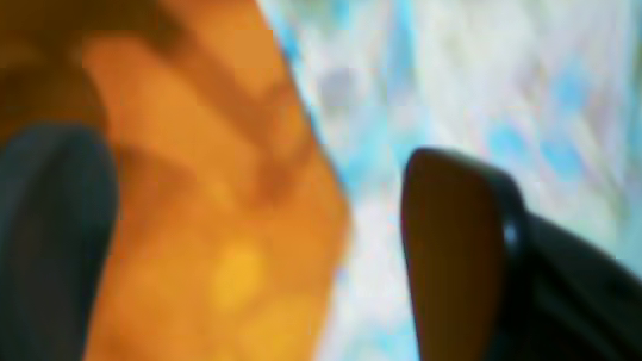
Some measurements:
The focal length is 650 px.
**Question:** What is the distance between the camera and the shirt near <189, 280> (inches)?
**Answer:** 7.8 in from the camera.

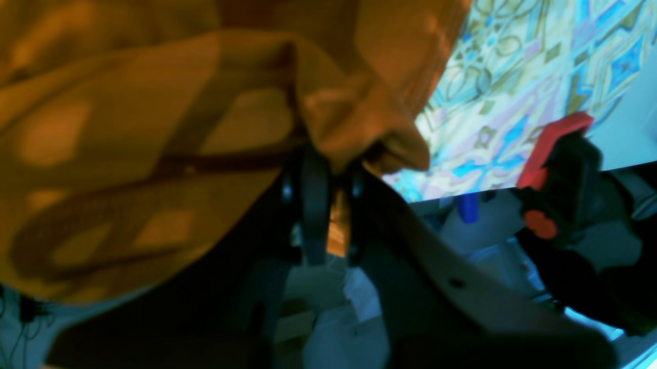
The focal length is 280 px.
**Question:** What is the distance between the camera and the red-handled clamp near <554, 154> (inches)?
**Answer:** 7.0 in from the camera.

